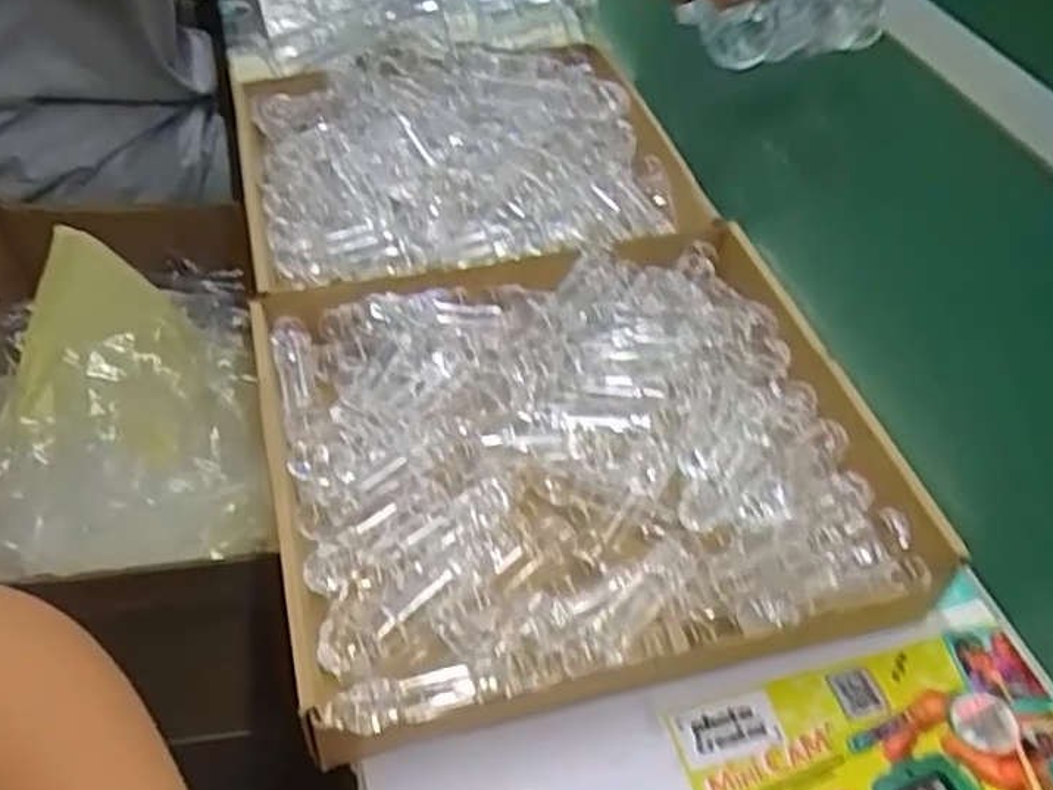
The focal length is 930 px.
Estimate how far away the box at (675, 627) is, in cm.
50.7
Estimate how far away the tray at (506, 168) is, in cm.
67.9
